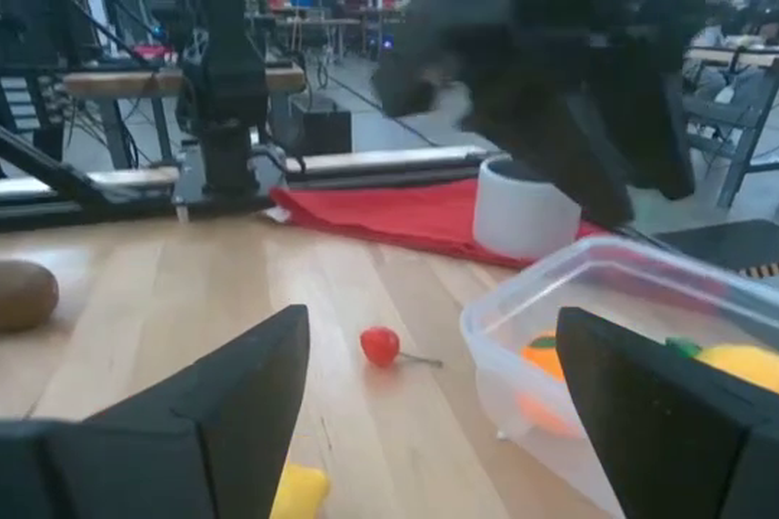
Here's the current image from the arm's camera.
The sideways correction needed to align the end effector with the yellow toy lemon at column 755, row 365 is 18.7 centimetres to the right.
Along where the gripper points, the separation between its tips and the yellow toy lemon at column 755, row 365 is 11.5 centimetres.
